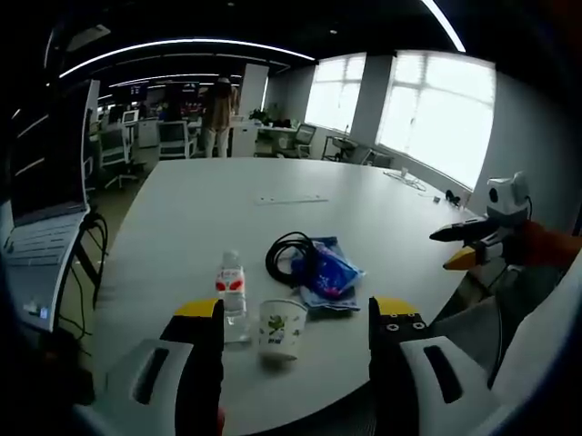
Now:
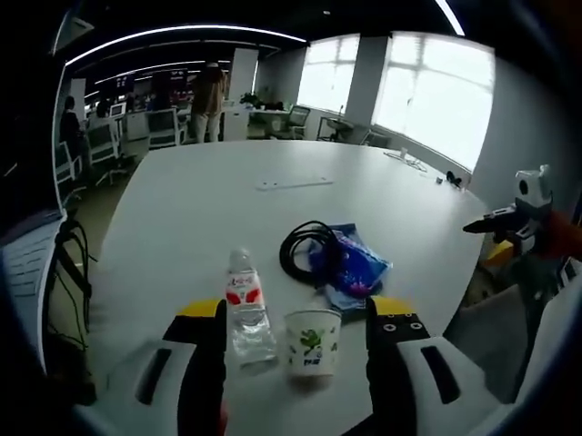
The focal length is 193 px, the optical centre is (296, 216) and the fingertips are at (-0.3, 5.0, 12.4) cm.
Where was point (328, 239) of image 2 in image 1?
[308, 248]
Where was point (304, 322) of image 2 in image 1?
[273, 310]
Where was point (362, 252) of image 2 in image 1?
[338, 262]
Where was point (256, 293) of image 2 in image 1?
[239, 284]
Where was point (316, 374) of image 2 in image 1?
[279, 353]
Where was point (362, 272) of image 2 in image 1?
[336, 277]
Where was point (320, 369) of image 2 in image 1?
[282, 348]
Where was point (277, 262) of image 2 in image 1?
[263, 265]
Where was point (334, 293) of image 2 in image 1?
[308, 294]
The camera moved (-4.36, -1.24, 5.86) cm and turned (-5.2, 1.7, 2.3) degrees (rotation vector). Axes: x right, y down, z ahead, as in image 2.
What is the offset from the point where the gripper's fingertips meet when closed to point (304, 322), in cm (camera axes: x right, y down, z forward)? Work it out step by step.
Match in image 1: (273, 310)
Lens distortion: too large to triangulate
Estimated depth ≈ 19.3 cm
Right of the camera ≈ 0.8 cm
Down from the camera ≈ 11.9 cm
Offset = (right, down, depth) - fingertips = (0.8, 11.9, 19.3) - (-0.3, 5.0, 12.4) = (1.1, 6.9, 6.9) cm
Would the fingertips close on that exact spot? no
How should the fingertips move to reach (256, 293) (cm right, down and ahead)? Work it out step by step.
Match in image 1: (239, 284)
Lens distortion: small
Corrected for the turn = (239, 284) rotated by (5.2, -1.7, -2.3) degrees = (237, 268)
Shift in y = 268 - 293 = -25 px
Pixels from centre = 268 - 216 = 52 px
Depth = (focal length × move down - pixels from centre × move ahead) / shift = (193 × (-1.24) - 52 × 5.86) / (-25) = (-239.32 - 304.72) / (-25) = -544.04 / (-25) = 21.8 cm
Right of the camera ≈ -4.9 cm
Down from the camera ≈ 9.4 cm
Offset = (right, down, depth) - fingertips = (-4.9, 9.4, 21.8) - (-0.3, 5.0, 12.4) = (-4.6, 4.4, 9.4) cm
Would the fingertips close on that exact spot? no
